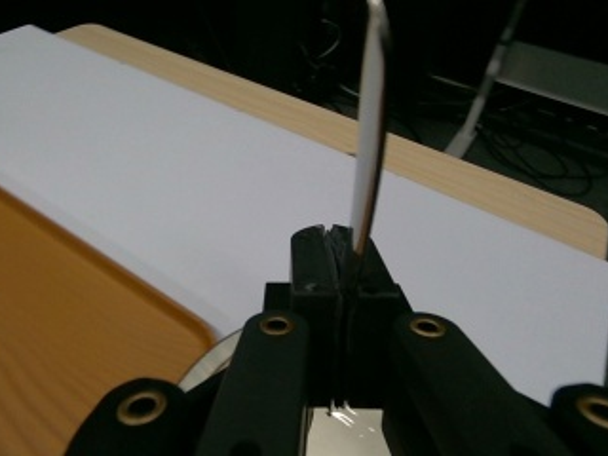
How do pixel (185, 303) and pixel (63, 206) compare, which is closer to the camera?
Pixel (185, 303).
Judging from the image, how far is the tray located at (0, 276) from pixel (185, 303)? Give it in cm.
13.9 cm.
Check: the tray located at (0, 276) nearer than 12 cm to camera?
No.
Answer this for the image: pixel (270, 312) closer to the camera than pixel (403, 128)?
Yes.
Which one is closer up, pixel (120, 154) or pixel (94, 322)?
Pixel (94, 322).
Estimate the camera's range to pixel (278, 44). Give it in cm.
146.4 cm.
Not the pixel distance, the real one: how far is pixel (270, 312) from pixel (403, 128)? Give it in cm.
168.6 cm.
